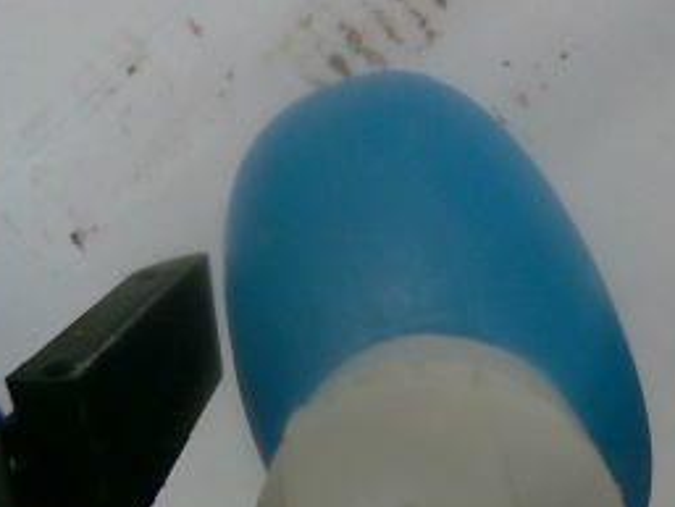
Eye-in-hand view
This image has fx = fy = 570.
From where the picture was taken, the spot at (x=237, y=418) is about 10.0 inches away.
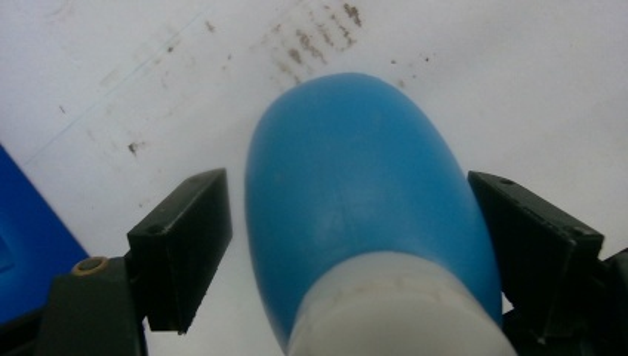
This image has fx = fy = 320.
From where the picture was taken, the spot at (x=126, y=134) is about 9.1 inches away.
